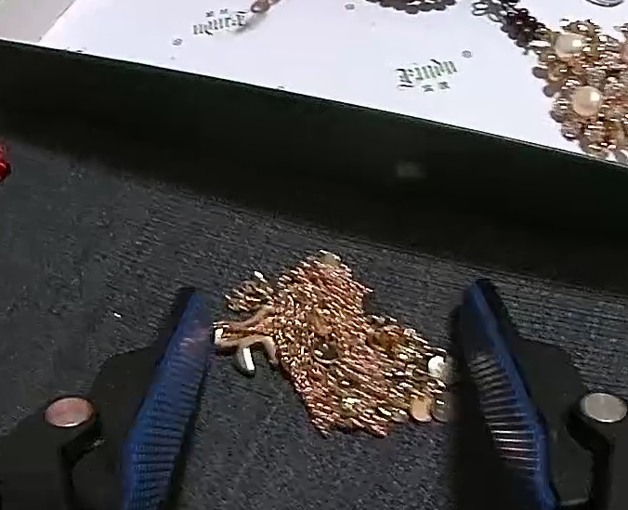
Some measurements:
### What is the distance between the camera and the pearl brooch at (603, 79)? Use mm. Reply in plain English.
The distance from the camera to the pearl brooch at (603, 79) is 141 millimetres.

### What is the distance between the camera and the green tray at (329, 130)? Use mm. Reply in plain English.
The distance from the camera to the green tray at (329, 130) is 121 millimetres.

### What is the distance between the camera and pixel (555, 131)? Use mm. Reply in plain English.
The distance from the camera to pixel (555, 131) is 149 millimetres.

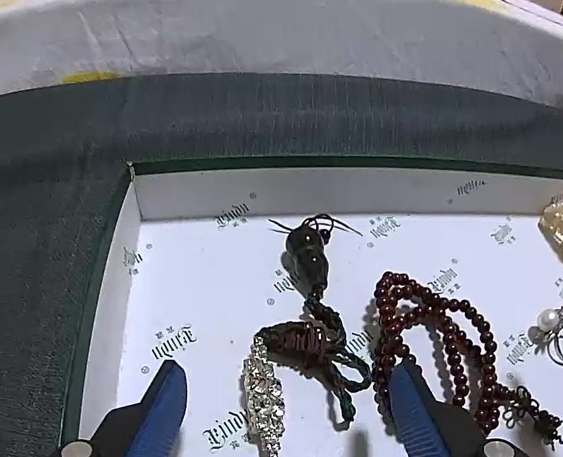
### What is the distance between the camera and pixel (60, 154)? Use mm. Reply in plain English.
The distance from the camera to pixel (60, 154) is 270 millimetres.

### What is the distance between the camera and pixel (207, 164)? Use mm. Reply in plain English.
The distance from the camera to pixel (207, 164) is 196 millimetres.

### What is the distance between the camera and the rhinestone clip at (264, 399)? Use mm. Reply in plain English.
The distance from the camera to the rhinestone clip at (264, 399) is 140 millimetres.

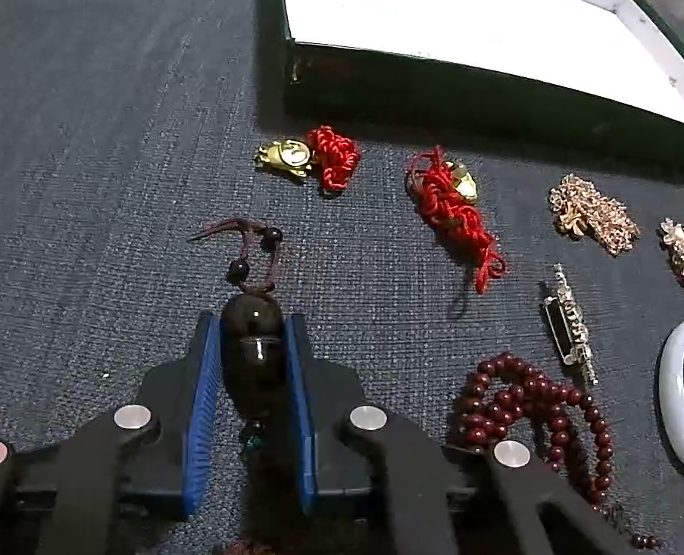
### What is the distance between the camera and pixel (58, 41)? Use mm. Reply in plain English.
The distance from the camera to pixel (58, 41) is 172 millimetres.

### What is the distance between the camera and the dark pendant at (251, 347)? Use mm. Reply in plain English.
The distance from the camera to the dark pendant at (251, 347) is 117 millimetres.

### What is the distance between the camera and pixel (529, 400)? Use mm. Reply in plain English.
The distance from the camera to pixel (529, 400) is 136 millimetres.

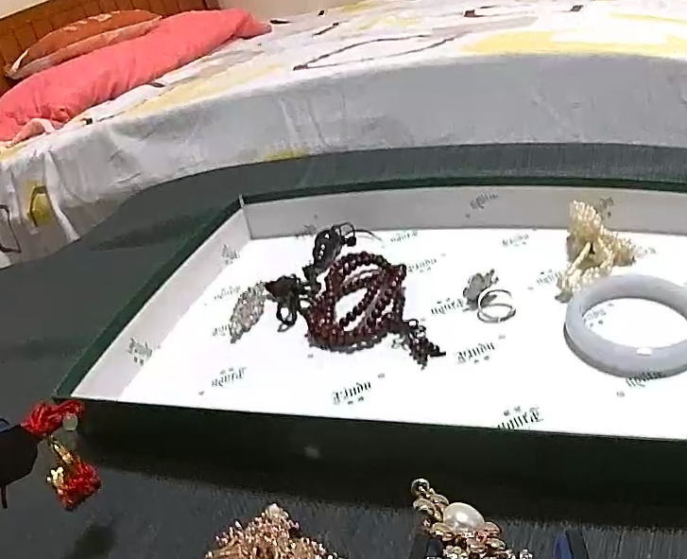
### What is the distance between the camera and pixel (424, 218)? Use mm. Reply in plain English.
The distance from the camera to pixel (424, 218) is 378 millimetres.

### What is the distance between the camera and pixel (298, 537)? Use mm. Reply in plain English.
The distance from the camera to pixel (298, 537) is 200 millimetres.

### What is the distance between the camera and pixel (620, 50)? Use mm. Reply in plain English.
The distance from the camera to pixel (620, 50) is 492 millimetres.

